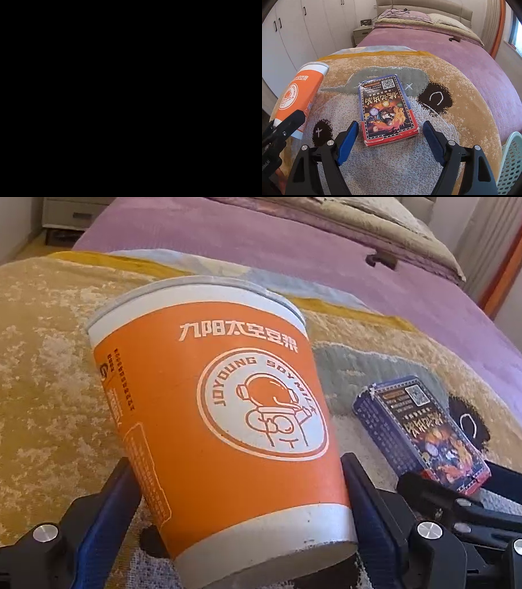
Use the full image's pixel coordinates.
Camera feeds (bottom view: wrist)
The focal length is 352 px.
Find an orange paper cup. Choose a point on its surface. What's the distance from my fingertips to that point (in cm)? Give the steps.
Where the fingertips would meet: at (238, 465), depth ≈ 13.1 cm
Orange paper cup: at (222, 429), depth ≈ 8.8 cm
Ahead = object depth - fingertip depth = 8.8 - 13.1 = -4.3 cm
Right of the fingertips ≈ -0.4 cm
Down from the fingertips ≈ -2.1 cm
Distance = √(ahead² + right² + down²) = √((-4.3)² + (-0.4)² + (-2.1)²) = 4.8 cm
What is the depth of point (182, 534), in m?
0.083
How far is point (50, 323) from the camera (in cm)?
18.3
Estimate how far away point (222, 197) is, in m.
1.242
